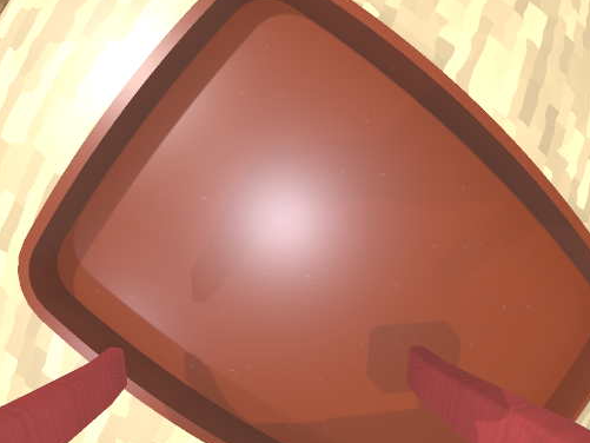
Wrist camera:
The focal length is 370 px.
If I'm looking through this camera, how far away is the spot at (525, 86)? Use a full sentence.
Along the camera's viewing axis, the spot at (525, 86) is 7.3 inches out.

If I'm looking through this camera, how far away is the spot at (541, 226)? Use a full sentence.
Along the camera's viewing axis, the spot at (541, 226) is 7.4 inches out.

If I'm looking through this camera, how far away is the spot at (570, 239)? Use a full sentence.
Along the camera's viewing axis, the spot at (570, 239) is 6.8 inches out.

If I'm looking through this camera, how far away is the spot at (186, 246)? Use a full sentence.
Along the camera's viewing axis, the spot at (186, 246) is 6.7 inches out.

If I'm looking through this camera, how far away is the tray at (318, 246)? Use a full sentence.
Along the camera's viewing axis, the tray at (318, 246) is 6.9 inches out.

